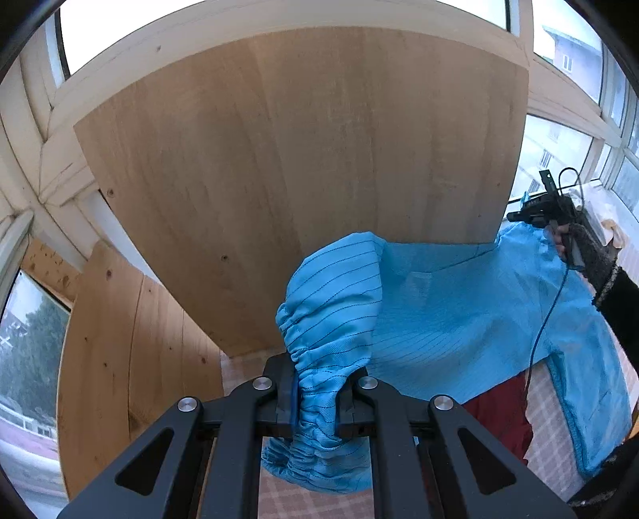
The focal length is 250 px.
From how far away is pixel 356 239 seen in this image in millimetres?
99

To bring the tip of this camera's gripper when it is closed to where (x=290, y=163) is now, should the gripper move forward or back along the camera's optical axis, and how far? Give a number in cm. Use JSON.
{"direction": "forward", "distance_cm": 8.4}

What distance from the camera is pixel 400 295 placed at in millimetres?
315

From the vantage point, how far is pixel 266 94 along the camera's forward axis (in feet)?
0.534

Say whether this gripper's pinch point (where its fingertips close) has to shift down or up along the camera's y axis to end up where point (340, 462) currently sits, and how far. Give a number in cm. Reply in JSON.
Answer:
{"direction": "down", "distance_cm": 4.5}

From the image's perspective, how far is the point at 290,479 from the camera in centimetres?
8.6

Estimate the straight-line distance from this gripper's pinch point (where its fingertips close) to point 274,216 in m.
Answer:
0.157

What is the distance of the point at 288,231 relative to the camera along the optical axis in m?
0.270

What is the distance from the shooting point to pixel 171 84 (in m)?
0.128

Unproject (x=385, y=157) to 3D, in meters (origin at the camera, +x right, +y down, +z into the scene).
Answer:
(0.072, -0.120, 0.235)

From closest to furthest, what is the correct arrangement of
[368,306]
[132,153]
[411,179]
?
[368,306]
[132,153]
[411,179]

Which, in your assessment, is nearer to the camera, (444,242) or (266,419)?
(266,419)

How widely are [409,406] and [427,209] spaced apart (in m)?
0.295

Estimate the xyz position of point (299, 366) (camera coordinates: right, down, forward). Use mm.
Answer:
(-7, 36, 87)

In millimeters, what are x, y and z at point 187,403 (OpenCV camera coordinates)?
(-42, 43, 63)

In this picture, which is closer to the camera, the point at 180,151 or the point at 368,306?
the point at 368,306

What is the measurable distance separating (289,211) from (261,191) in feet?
0.129

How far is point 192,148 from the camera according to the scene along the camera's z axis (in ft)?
0.574

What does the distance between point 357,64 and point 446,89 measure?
111mm

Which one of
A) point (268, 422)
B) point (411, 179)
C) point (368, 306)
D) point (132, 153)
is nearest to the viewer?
point (268, 422)

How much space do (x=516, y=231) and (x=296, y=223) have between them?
42.7 cm

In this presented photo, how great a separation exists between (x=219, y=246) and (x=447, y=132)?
298mm

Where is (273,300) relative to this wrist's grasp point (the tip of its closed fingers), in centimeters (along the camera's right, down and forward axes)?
(-5.9, 0.8, 20.1)

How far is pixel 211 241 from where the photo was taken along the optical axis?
0.248m

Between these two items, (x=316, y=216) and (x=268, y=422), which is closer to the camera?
(x=268, y=422)

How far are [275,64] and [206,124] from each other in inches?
3.02

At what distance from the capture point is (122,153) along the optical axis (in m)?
0.149
